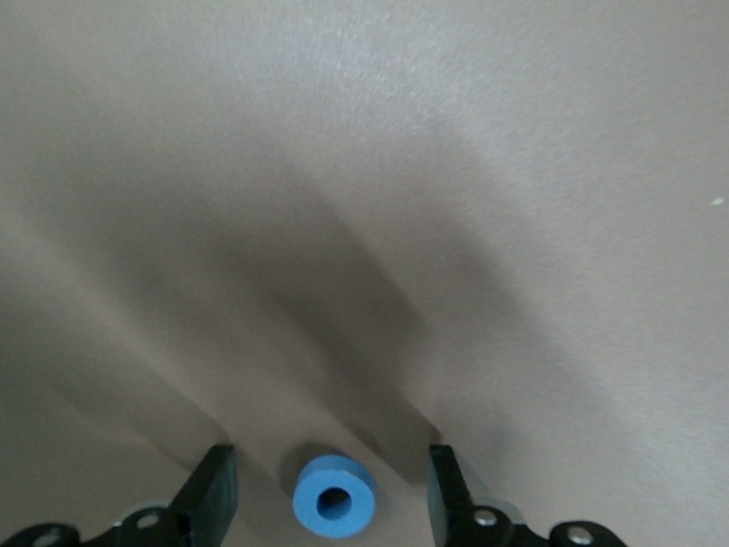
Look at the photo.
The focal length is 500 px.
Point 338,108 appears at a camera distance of 0.131 metres.
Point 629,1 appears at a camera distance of 0.124 metres.
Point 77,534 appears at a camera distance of 0.106 metres.
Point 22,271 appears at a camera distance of 0.141 metres.
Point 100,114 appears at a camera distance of 0.131 metres.
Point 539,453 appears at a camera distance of 0.153 metres.
